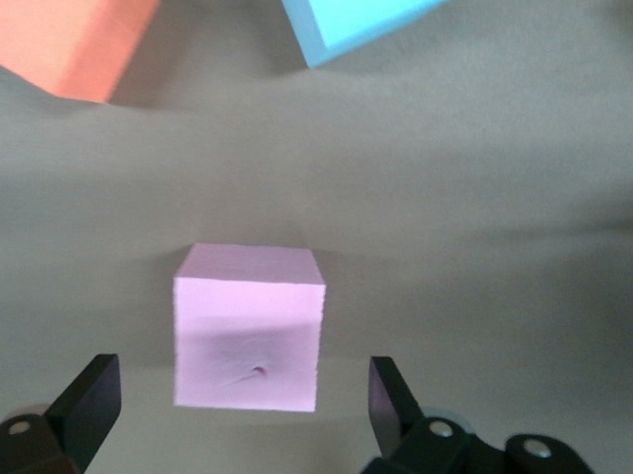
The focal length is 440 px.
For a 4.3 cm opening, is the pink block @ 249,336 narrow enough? No.
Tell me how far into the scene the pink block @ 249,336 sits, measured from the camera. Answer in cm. 18.6 cm.
